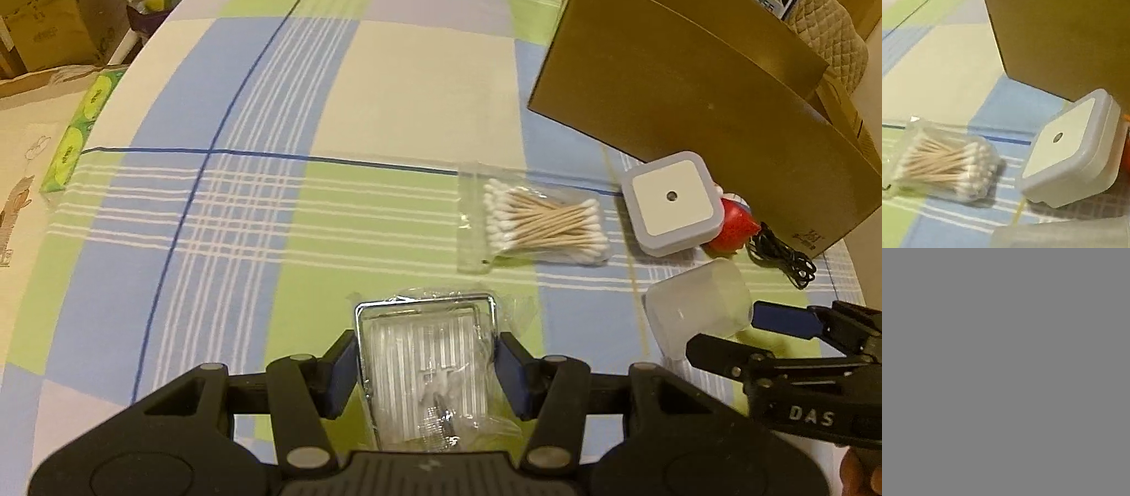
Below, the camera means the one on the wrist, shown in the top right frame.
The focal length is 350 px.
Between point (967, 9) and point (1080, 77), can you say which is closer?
point (1080, 77)

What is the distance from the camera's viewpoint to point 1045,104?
288 millimetres

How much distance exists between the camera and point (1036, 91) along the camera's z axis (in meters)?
0.302

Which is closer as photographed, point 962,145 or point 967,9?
point 962,145

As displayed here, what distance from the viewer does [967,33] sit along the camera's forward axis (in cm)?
41.1

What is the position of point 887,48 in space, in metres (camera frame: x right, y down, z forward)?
(-0.154, -0.102, 0.440)

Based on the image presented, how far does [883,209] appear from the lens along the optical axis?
0.814 ft

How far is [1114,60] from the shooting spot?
0.219 meters

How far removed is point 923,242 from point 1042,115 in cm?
13.2

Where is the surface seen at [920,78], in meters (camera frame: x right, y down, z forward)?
(-0.090, -0.049, 0.363)

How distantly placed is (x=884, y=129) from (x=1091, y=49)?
19.7cm

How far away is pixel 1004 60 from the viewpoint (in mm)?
310

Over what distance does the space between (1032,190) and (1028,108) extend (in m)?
0.103

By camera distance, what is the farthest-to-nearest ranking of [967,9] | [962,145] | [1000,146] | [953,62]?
1. [967,9]
2. [953,62]
3. [1000,146]
4. [962,145]

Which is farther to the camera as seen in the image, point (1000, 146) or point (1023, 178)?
point (1000, 146)

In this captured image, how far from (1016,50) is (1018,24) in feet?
0.092

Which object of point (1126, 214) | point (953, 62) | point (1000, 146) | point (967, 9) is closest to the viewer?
point (1126, 214)

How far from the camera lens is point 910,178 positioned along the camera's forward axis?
0.802 feet

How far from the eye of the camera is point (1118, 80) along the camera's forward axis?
22.8 centimetres

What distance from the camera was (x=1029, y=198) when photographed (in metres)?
0.205

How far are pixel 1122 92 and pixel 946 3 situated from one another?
353mm

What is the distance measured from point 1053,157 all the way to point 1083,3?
0.096m

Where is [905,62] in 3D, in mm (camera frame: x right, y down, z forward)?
(-117, -75, 399)
